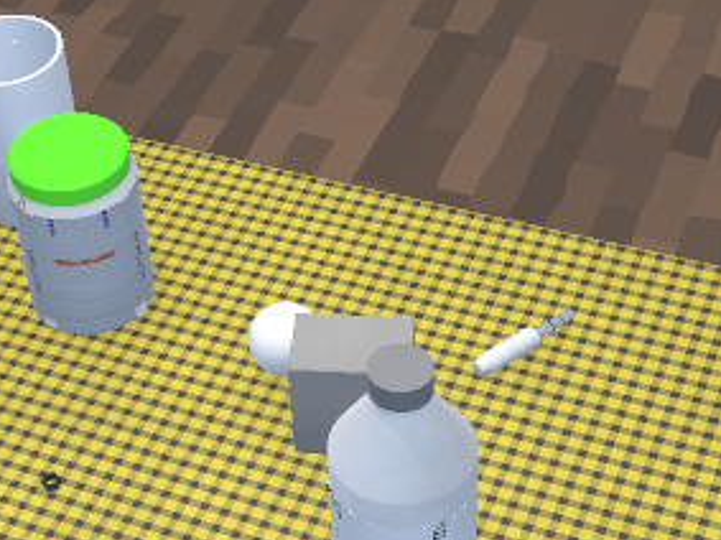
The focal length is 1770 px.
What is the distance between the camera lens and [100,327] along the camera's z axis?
104.6cm

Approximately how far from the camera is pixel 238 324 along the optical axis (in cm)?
106.0

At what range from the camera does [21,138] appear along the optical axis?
1008mm

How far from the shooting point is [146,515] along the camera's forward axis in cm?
95.5

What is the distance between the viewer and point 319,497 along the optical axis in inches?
37.87

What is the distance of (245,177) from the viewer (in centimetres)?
116.0

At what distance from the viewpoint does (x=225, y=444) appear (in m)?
0.991

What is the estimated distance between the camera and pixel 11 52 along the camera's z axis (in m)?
1.124

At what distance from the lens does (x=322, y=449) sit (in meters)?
0.981
